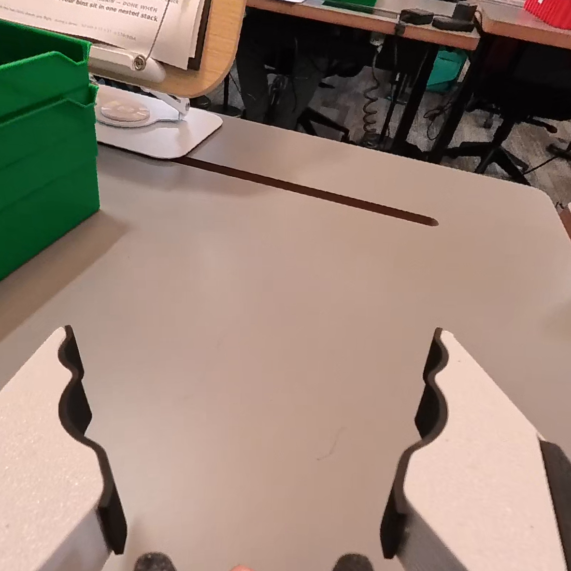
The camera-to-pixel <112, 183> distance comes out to 42.1 cm.
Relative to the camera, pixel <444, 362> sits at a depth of 10.9 cm.
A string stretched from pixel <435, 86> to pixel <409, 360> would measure 388.1 cm.
